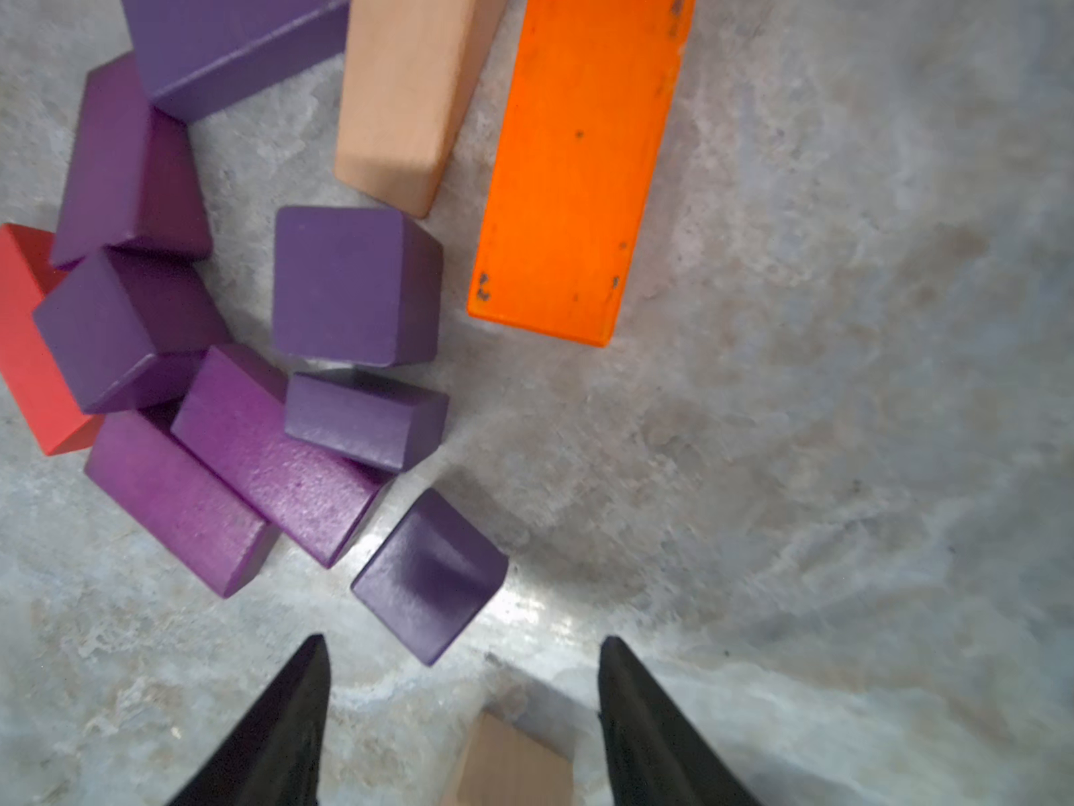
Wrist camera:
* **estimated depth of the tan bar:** 12.1 cm.
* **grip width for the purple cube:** 2.8 cm.
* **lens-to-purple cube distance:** 11.0 cm.
